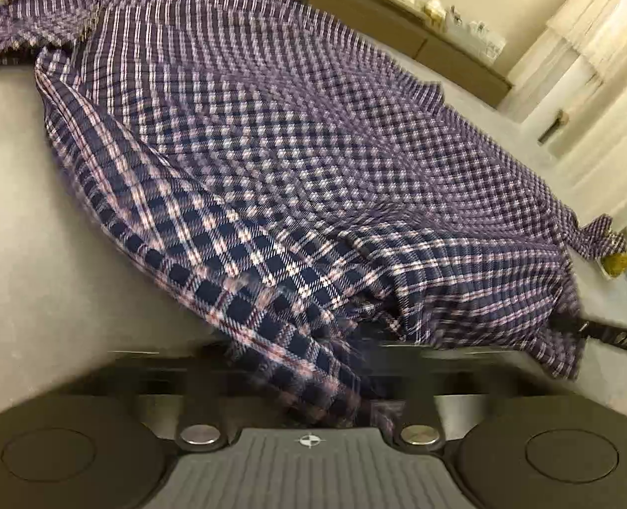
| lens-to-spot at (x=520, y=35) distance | 1.7 meters |
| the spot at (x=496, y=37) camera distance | 1.7 meters |
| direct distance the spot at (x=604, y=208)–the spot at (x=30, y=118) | 2.2 meters |
